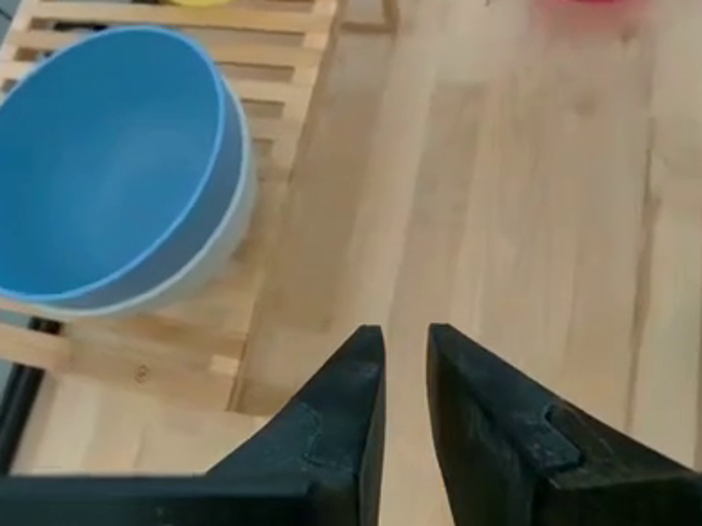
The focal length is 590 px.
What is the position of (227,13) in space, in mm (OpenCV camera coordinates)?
(-85, -173, 402)

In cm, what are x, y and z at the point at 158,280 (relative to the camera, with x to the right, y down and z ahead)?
(-8.7, 0.8, 26.7)

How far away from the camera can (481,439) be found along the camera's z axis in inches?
2.92

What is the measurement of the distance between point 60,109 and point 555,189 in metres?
0.376

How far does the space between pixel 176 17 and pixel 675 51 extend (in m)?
0.423

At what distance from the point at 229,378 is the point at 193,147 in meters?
0.129

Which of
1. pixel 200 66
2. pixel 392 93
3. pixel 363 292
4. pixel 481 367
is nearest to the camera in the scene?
pixel 481 367

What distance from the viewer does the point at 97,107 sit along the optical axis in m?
0.330

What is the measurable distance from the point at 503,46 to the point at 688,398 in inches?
13.43

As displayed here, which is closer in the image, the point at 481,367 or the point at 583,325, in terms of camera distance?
the point at 481,367

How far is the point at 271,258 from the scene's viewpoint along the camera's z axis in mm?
347

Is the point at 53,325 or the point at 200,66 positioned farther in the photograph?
the point at 53,325

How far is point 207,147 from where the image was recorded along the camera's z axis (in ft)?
1.048

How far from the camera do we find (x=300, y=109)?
0.368 meters

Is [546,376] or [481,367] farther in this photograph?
[546,376]

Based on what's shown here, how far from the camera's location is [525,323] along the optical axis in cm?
46.7

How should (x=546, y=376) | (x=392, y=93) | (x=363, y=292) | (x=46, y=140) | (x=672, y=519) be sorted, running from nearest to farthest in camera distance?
1. (x=672, y=519)
2. (x=46, y=140)
3. (x=546, y=376)
4. (x=363, y=292)
5. (x=392, y=93)

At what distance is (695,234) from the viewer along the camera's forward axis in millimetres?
461

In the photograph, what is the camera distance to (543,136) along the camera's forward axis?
511mm

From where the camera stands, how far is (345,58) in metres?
0.575

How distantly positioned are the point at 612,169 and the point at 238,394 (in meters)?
0.358

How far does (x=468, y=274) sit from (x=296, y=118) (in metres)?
0.204

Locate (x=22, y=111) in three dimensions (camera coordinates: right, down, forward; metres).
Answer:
(-0.176, -0.081, 0.313)
